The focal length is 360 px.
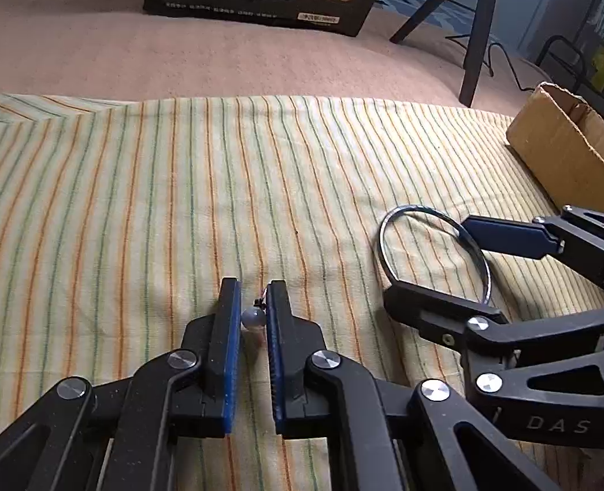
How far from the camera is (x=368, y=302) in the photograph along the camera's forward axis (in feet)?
0.491

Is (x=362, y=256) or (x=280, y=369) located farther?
(x=362, y=256)

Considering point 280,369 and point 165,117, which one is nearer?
point 280,369

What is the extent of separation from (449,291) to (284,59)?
8.31 inches

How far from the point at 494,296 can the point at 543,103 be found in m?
0.175

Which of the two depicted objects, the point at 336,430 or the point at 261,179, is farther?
the point at 261,179

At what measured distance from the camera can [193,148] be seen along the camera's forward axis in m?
0.168

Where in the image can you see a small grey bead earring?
(252, 318)

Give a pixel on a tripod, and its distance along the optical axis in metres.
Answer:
(486, 2), 0.262 metres

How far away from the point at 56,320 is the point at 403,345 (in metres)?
0.135

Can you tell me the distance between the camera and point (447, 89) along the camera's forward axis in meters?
0.319

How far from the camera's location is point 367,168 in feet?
0.651

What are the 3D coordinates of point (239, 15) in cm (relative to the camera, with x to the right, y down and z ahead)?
(-5.3, -21.6, 28.3)

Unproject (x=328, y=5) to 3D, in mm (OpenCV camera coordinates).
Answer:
(34, -231, 292)

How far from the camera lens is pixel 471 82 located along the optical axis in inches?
12.26

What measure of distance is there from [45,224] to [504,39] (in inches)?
92.03

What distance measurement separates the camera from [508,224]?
0.168 m

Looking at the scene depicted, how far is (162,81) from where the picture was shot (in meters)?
0.198

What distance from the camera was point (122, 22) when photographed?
0.235 meters
